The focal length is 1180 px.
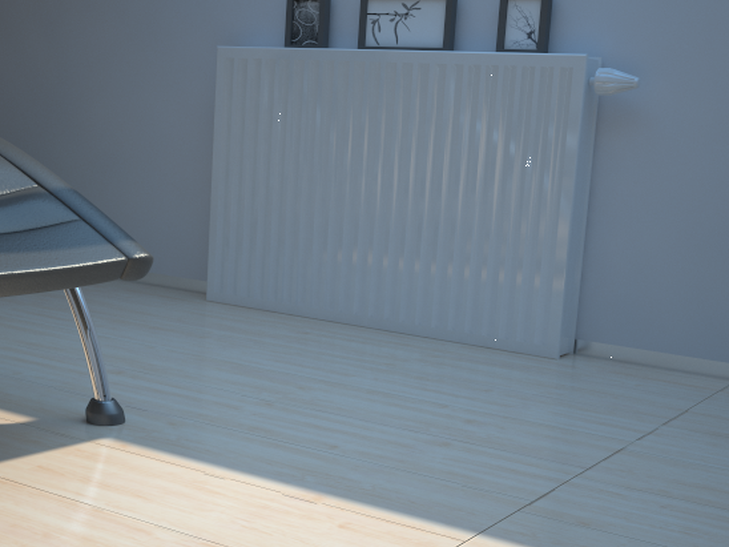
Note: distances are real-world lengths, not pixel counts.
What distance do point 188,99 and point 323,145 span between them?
2.12ft

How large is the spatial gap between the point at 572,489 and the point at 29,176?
3.64 feet

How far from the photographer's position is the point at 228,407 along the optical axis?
2.40 m

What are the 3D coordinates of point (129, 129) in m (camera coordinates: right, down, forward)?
(-0.81, -0.49, 4.05)

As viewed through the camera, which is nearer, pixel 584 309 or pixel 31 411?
pixel 31 411

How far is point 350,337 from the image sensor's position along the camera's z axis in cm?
330

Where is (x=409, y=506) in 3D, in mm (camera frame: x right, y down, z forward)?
(70, 368, 1854)

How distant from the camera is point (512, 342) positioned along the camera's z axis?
3229 mm

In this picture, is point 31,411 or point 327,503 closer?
point 327,503

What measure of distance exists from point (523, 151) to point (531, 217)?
0.18m

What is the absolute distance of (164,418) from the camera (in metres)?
2.28

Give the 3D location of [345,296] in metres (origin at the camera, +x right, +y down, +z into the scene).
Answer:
(-0.06, 0.07, 3.50)

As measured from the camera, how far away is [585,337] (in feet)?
10.7

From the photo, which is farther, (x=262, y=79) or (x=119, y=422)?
(x=262, y=79)

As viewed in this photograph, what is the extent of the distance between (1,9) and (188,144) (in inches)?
39.3

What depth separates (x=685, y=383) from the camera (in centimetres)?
296

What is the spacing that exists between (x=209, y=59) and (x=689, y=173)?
1604 millimetres

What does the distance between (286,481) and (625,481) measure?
60 cm

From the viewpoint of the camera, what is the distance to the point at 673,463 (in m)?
2.21

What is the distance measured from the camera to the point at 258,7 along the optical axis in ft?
12.2

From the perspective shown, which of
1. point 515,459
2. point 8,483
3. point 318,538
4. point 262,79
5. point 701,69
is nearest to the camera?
point 318,538

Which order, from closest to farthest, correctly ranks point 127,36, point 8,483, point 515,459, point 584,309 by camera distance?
point 8,483 → point 515,459 → point 584,309 → point 127,36

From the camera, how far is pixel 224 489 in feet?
6.15
